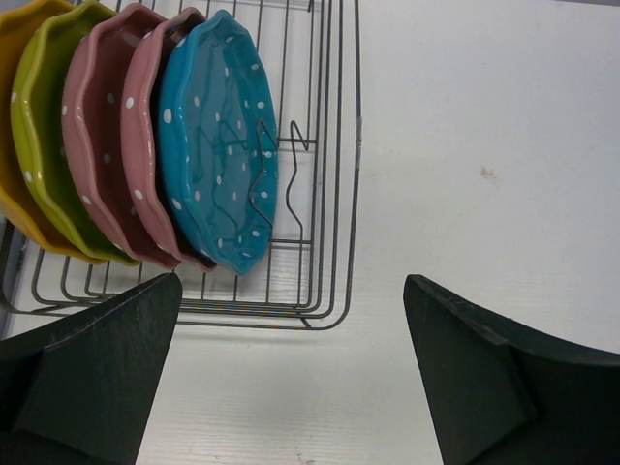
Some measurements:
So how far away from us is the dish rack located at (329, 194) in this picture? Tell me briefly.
About 40.6cm from the camera.
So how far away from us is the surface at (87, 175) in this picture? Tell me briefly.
About 21.7cm from the camera.
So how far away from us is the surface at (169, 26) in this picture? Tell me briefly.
About 22.7cm from the camera.
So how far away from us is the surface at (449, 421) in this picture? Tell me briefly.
About 10.5cm from the camera.
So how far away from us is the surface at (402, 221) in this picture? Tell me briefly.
About 40.5cm from the camera.
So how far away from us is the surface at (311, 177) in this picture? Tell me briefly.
About 41.0cm from the camera.
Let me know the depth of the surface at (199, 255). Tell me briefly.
Close to 27.0cm.
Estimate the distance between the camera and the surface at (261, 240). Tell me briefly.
The camera is 35.7cm from the surface at (261, 240).
